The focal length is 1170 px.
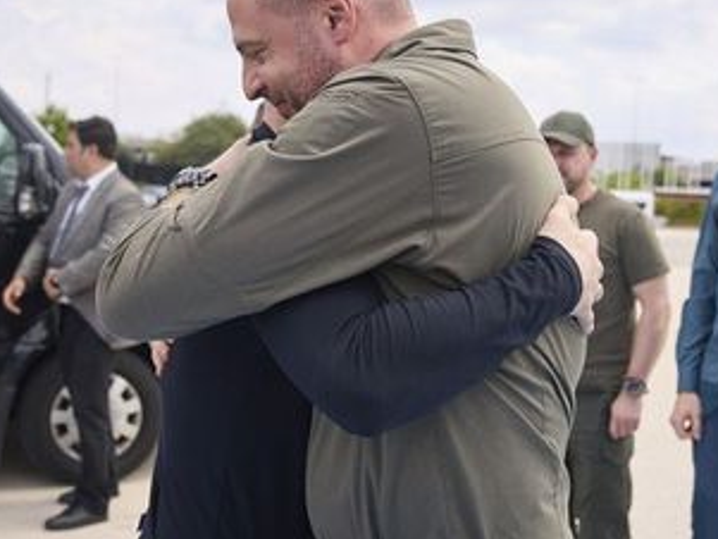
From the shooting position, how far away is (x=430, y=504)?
1.56 metres

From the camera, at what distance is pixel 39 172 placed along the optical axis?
6398mm

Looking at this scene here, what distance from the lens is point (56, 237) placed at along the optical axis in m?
6.16

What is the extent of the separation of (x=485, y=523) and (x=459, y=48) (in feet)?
2.15

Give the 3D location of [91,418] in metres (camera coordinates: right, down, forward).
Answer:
(-1.38, 0.77, 6.05)

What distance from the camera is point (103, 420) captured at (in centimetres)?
608

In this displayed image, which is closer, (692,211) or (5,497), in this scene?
(5,497)

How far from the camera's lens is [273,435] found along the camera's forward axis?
5.67 ft

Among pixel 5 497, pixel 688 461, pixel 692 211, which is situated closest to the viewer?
pixel 5 497

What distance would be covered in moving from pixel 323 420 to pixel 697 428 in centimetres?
246

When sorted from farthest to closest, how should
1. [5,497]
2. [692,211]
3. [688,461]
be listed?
[692,211]
[688,461]
[5,497]

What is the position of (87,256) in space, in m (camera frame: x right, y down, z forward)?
(-1.32, -0.06, 5.73)

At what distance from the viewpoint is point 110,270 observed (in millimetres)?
1648

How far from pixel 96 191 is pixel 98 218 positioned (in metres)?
0.17

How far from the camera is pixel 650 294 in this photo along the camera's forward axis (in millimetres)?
4359

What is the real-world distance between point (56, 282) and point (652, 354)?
10.5 feet

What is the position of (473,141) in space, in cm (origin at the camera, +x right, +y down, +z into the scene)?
(15, -17, 154)

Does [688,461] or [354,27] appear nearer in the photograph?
[354,27]

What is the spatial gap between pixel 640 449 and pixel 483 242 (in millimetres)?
7250

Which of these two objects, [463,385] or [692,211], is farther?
[692,211]

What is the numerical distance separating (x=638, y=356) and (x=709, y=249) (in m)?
0.52

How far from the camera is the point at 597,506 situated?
4.18 meters

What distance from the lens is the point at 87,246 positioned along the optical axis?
19.7 ft
